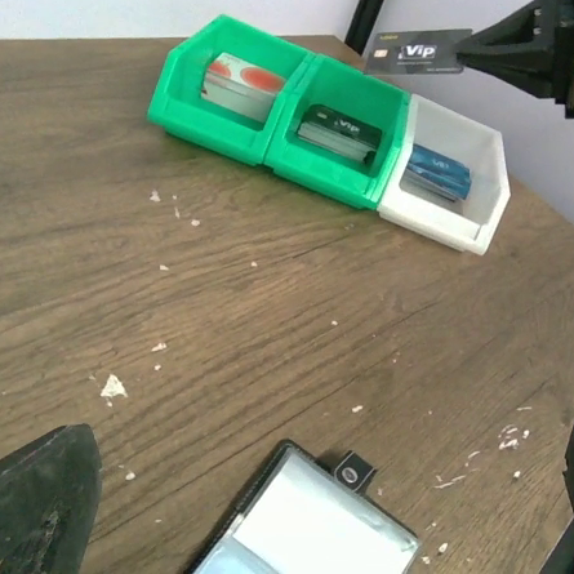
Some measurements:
(1) Of the two sideways gaps around the blue card at [439, 172], is the gap to the left border the larger one?
a) no
b) yes
Solution: b) yes
(2) If the dark credit card marked Vip at [418, 52] is towed to the right on screen, is it being pulled toward the red-and-white card at [244, 79]?
a) no
b) yes
Solution: a) no
(3) Passing an item from the spot of the dark credit card marked Vip at [418, 52] to the spot of the red-and-white card at [244, 79], which image direction does it move: right or left?
a) right
b) left
Solution: b) left
